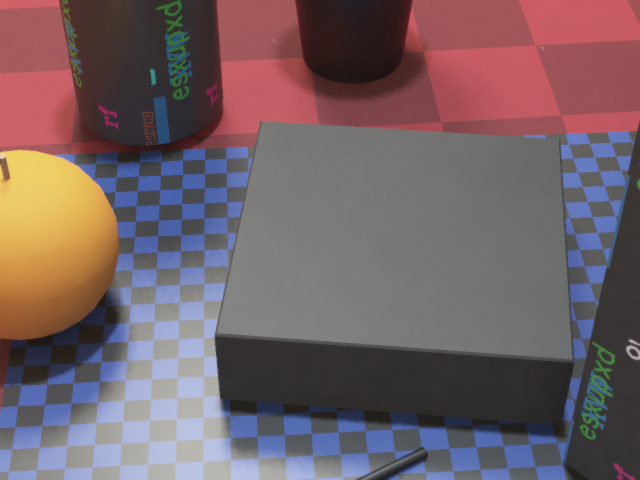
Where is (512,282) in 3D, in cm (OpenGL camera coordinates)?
(7.0, -1.5, -45.1)

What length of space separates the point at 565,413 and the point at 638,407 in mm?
63

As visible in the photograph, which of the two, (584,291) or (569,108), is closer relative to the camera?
(584,291)

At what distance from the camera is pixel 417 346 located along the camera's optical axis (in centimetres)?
42.9

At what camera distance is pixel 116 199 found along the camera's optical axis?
53.7 cm

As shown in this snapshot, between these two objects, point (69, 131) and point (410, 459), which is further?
point (69, 131)

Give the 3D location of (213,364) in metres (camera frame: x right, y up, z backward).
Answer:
(-0.040, -0.047, -0.470)

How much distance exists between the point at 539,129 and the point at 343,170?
123 mm

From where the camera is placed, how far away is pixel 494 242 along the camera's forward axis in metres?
0.466

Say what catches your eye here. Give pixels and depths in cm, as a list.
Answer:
- box [400,275]: 45.3 cm

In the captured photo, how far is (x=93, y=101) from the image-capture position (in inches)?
21.49

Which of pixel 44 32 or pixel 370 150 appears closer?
pixel 370 150

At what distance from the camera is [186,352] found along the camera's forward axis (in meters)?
0.474

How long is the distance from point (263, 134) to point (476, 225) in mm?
99

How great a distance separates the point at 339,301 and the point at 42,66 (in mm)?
243

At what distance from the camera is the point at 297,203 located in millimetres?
481

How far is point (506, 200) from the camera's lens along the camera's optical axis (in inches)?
19.00

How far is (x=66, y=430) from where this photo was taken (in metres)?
0.448
